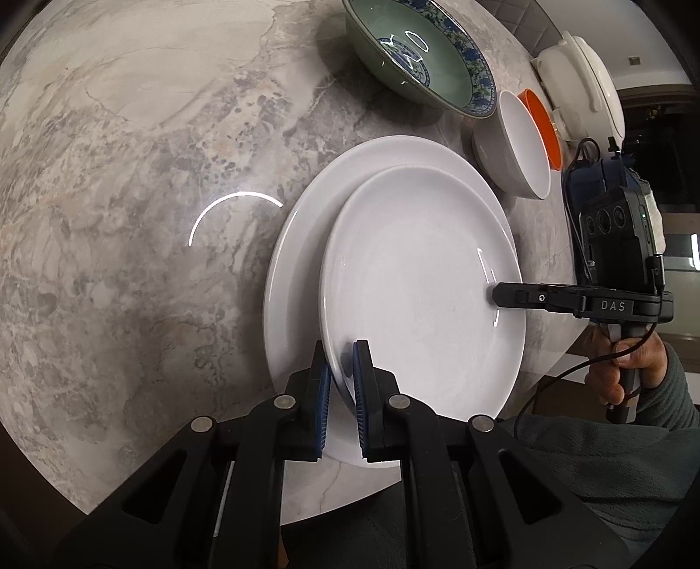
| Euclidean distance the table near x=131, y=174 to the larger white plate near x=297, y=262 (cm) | 10.0 |
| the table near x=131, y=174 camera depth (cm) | 9.6 |
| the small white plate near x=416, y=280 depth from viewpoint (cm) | 15.8 |
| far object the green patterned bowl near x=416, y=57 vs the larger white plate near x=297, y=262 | green patterned bowl |
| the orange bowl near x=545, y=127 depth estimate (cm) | 24.5 |
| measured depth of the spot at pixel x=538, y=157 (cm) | 20.8 |
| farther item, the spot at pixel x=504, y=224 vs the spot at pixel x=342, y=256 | spot at pixel x=504, y=224 |
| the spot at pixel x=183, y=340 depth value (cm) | 11.5 |
